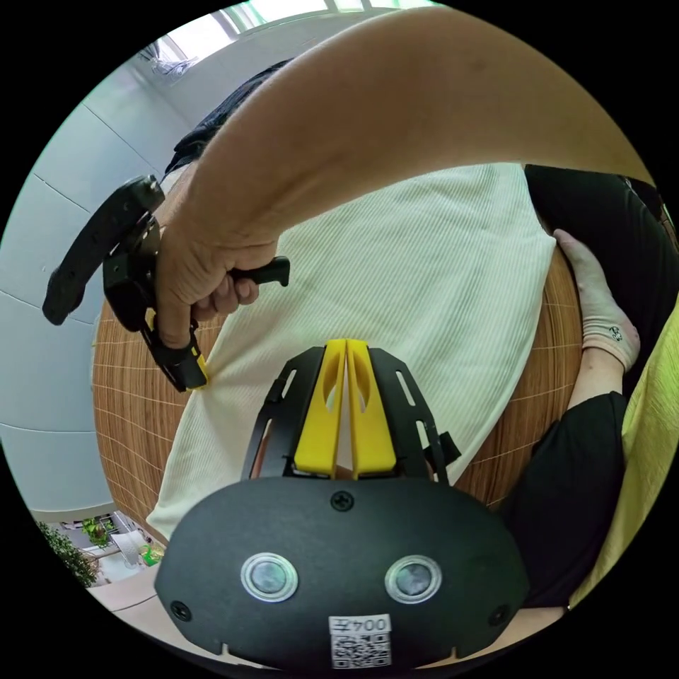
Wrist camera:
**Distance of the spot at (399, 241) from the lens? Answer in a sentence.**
In this image, the depth of the spot at (399, 241) is roughly 227 millimetres.

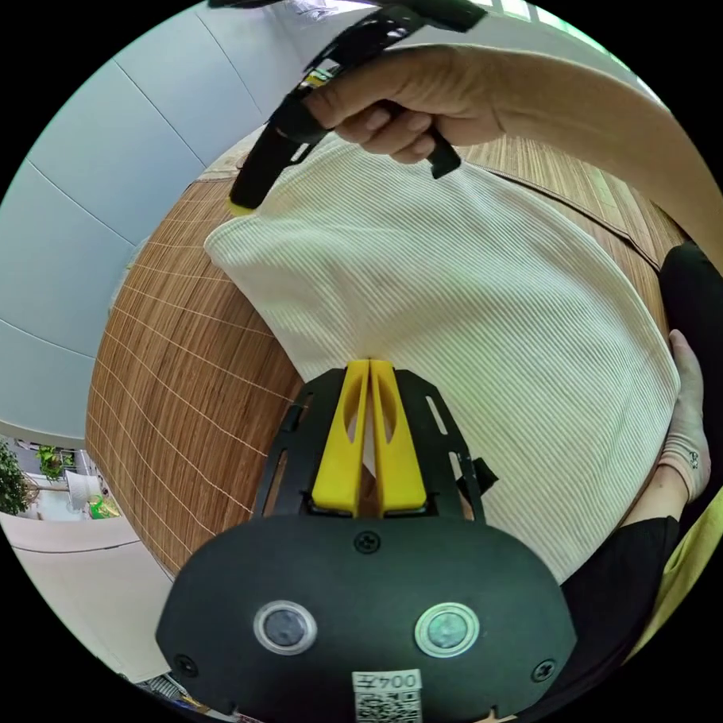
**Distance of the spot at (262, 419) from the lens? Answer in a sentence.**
In this image, the depth of the spot at (262, 419) is roughly 250 millimetres.

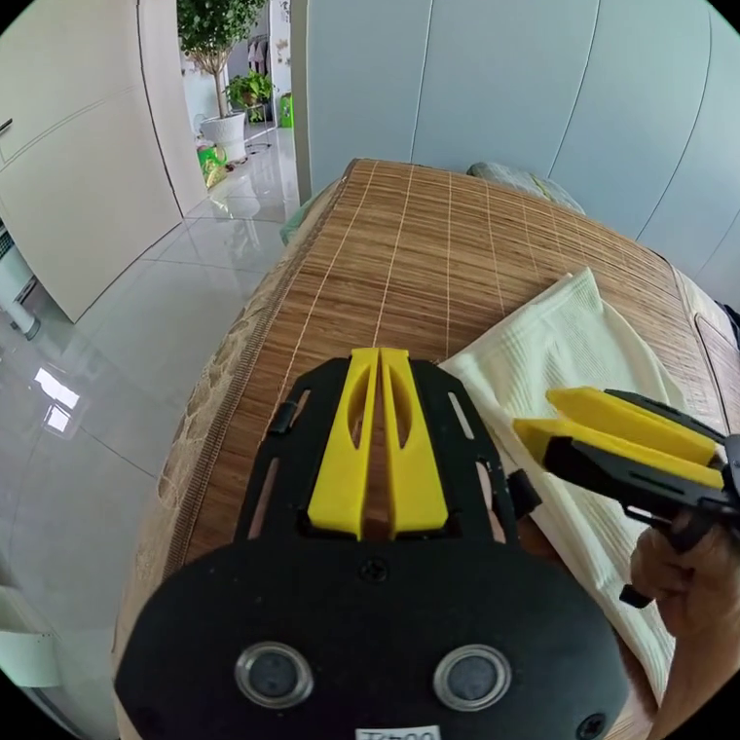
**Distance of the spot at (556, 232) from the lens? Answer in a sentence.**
In this image, the depth of the spot at (556, 232) is roughly 439 millimetres.

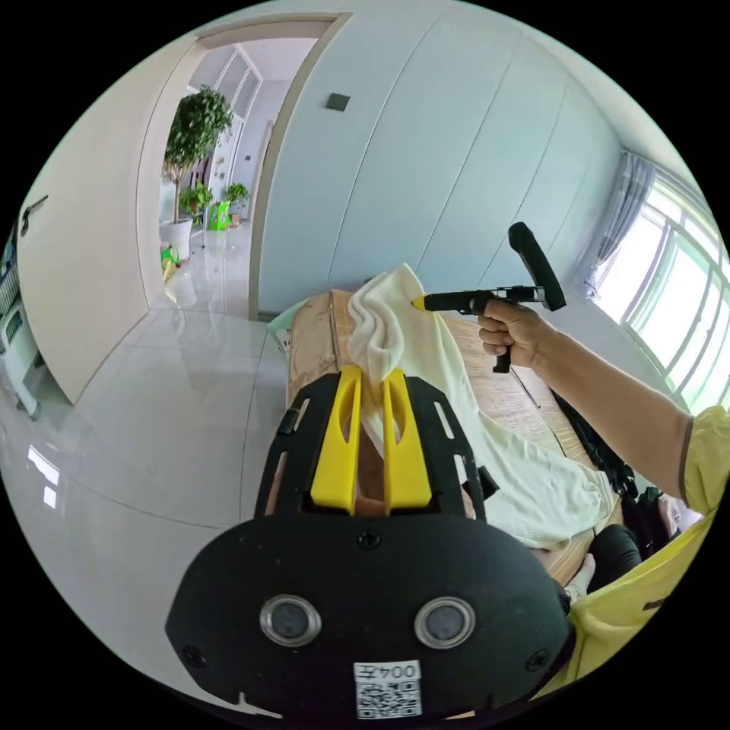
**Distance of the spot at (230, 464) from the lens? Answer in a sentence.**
In this image, the depth of the spot at (230, 464) is roughly 912 millimetres.

